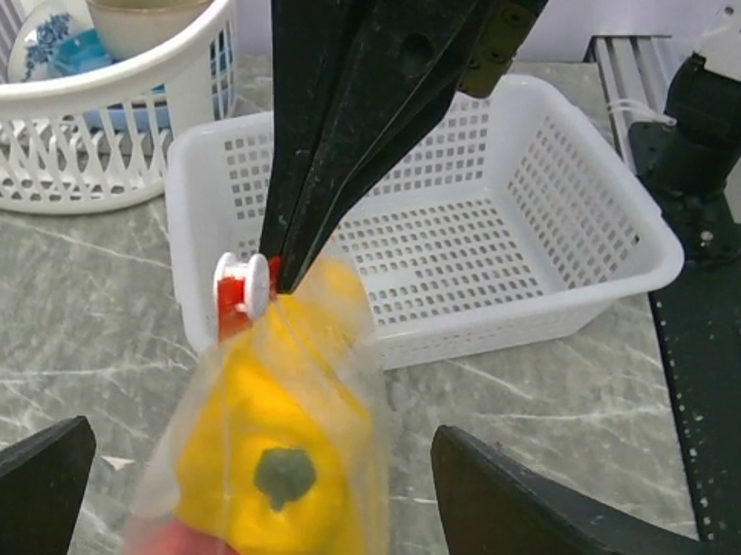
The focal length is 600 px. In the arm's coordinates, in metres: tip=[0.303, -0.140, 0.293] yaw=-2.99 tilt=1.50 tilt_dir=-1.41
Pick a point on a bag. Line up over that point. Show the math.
Bag: at (265, 500)
Where the gripper would land: (286, 534)
Error right in the picture ≈ -0.007 m
Error up in the picture ≈ 0.010 m
Picture right, in the arm's axes = (cos(yaw), sin(yaw)) = (cos(-2.99), sin(-2.99)) = (-0.989, -0.151)
Picture up, in the arm's axes = (-sin(yaw), cos(yaw)) = (0.151, -0.989)
Move = error right × picture right + error up × picture up = -0.007 × (-0.989, -0.151) + 0.010 × (0.151, -0.989) = (0.008, -0.009) m
Target = tip + move = (0.303, -0.140) + (0.008, -0.009) = (0.311, -0.149) m
Length of the move = √(0.008² + (-0.009)²) = 0.012 m
Already lined up (within 0.02 m)? 0.012 < 0.02, so yes
